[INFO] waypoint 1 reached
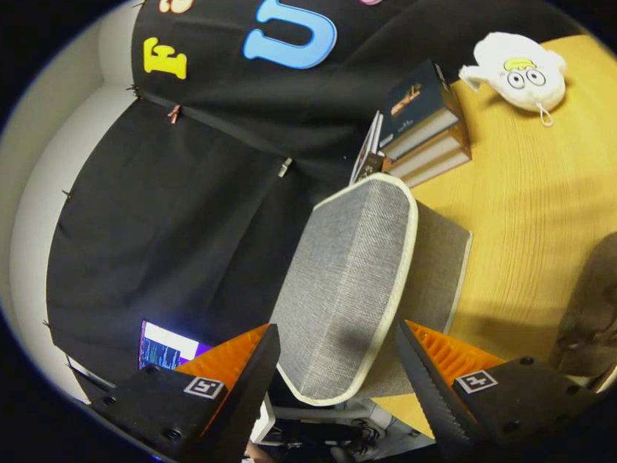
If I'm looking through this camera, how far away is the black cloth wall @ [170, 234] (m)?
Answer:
1.110
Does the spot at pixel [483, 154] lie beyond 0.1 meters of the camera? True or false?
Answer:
True.
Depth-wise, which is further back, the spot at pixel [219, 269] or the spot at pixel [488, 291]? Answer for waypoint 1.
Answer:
spot at pixel [219, 269]
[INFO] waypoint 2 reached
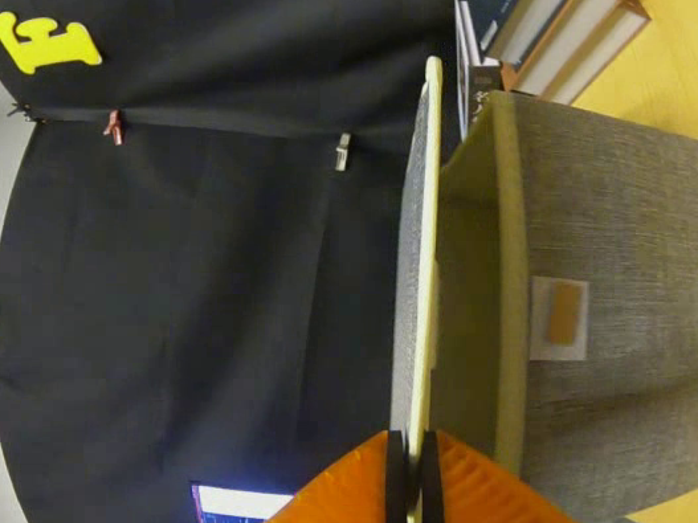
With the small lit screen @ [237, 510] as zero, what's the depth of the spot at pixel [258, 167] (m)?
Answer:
0.373
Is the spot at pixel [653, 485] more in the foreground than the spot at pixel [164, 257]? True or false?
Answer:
True.
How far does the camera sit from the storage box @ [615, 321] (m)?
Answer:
0.179
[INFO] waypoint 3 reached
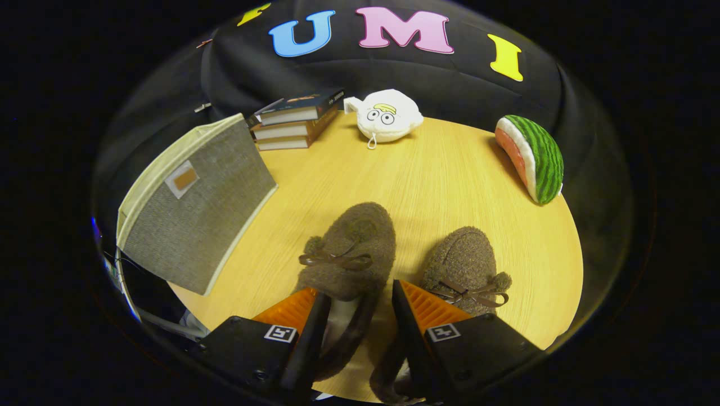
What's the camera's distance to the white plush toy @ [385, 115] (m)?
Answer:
0.354
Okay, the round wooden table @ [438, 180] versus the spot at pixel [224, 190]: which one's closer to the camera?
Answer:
spot at pixel [224, 190]
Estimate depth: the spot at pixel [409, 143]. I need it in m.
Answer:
0.408
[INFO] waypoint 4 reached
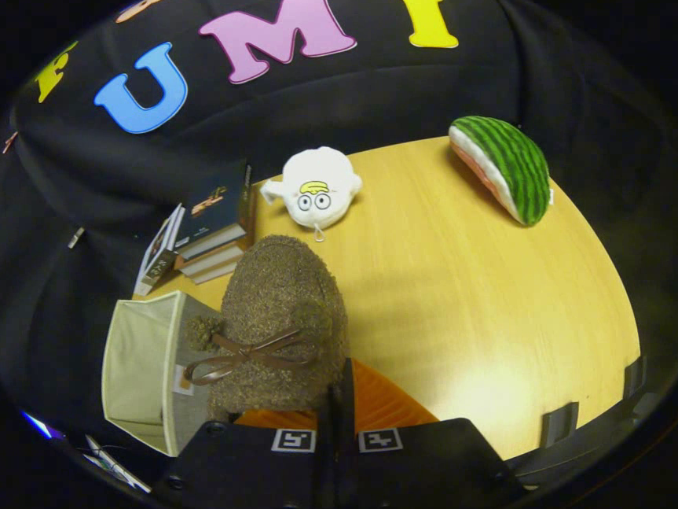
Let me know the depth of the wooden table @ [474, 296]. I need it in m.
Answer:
0.334
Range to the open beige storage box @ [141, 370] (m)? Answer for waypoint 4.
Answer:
0.306
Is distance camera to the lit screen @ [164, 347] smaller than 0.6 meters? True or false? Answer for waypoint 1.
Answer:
False.
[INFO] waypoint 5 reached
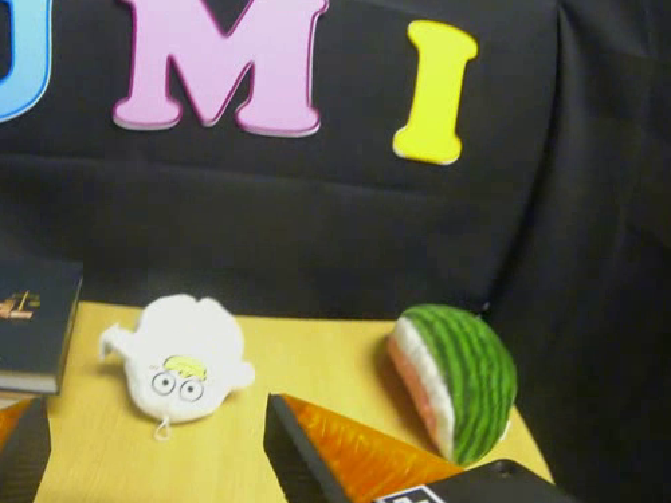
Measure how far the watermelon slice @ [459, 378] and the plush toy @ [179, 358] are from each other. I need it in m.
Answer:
0.331
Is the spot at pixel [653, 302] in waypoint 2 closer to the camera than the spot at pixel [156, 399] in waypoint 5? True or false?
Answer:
True.
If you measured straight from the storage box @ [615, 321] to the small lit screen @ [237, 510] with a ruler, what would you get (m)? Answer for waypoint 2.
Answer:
1.057
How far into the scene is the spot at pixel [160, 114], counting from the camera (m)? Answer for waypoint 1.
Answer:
1.169
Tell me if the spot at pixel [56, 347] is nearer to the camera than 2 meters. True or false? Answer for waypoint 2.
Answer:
True.
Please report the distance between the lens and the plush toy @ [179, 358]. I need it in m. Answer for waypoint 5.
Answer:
0.479
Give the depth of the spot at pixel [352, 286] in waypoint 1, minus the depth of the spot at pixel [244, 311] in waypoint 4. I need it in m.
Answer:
0.065
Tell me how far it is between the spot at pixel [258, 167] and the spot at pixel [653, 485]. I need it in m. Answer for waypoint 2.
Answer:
1.263
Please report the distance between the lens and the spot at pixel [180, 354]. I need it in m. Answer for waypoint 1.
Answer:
0.847
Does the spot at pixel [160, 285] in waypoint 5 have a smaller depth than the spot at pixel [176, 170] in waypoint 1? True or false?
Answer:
True.
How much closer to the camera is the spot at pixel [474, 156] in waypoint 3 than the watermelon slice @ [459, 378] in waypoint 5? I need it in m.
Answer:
0.119
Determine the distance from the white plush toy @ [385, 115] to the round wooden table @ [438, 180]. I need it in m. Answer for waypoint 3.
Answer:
0.203
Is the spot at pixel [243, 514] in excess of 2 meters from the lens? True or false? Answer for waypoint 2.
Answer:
False.
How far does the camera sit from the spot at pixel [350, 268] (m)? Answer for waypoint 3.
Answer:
0.142
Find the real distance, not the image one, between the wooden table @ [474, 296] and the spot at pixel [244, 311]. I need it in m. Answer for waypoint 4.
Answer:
0.325
